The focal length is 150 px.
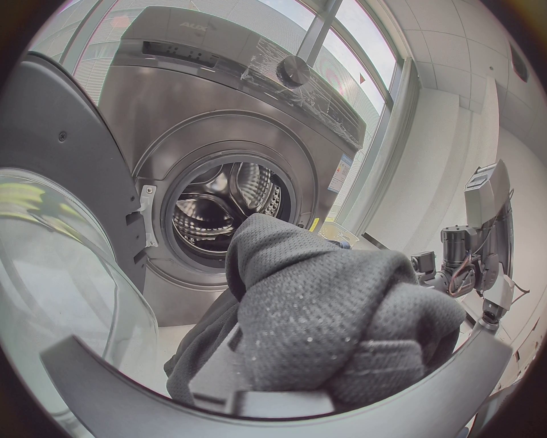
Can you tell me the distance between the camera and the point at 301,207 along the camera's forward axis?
39.2 cm

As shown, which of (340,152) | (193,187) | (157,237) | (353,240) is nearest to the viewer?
(157,237)

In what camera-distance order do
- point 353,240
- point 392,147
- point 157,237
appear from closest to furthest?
point 157,237 → point 353,240 → point 392,147

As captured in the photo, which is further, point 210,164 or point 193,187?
point 193,187

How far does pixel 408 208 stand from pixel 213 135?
2447mm

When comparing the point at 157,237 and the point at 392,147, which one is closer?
the point at 157,237

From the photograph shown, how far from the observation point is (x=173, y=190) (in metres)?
0.224

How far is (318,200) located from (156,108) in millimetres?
403

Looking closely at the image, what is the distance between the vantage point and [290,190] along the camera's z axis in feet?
1.128

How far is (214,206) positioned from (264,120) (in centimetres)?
44.6

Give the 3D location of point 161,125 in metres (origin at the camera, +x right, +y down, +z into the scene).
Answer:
(-0.161, -0.136, 0.160)

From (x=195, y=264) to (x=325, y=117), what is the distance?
44.5 cm

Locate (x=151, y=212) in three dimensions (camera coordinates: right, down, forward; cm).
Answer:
(-22.0, -1.1, 22.1)

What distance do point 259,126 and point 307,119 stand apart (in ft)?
0.336

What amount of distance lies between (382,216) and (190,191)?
7.993 ft

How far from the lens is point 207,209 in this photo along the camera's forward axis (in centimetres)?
58.4

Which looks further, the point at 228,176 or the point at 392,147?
the point at 392,147

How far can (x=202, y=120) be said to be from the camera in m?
0.190

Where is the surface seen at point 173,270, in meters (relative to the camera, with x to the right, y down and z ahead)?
(-0.242, 0.127, 0.307)

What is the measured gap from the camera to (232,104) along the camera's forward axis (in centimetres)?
19.3

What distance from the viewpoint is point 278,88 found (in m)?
0.199

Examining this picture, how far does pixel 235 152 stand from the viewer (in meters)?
0.242

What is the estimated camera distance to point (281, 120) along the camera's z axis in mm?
241
